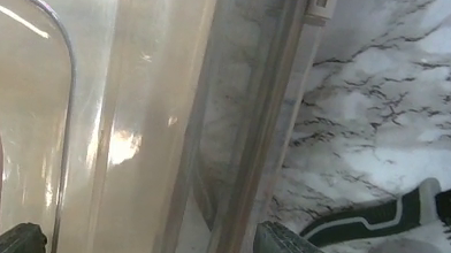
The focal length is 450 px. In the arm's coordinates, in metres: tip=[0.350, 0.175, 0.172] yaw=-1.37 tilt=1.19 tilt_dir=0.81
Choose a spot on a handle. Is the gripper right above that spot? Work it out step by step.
Handle: pixel (412, 209)
Where the gripper would land: (150, 231)
Offset right in the image ≈ 0.011 m
Offset up in the image ≈ -0.002 m
Image right, in the arm's axes = (cos(yaw), sin(yaw)) = (cos(-1.37), sin(-1.37)) = (0.199, -0.980)
Image up, in the arm's axes = (-sin(yaw), cos(yaw)) = (0.980, 0.199)
Move = offset right × image right + offset up × image up = 0.011 × (0.199, -0.980) + (-0.002) × (0.980, 0.199) = (0.000, -0.011) m
Goal = tip + move = (0.350, 0.175) + (0.000, -0.011) = (0.350, 0.164) m
Distance to move = √(0.000² + (-0.011)²) = 0.011 m
Lined up (within 0.02 m)? 0.011 < 0.02, so yes
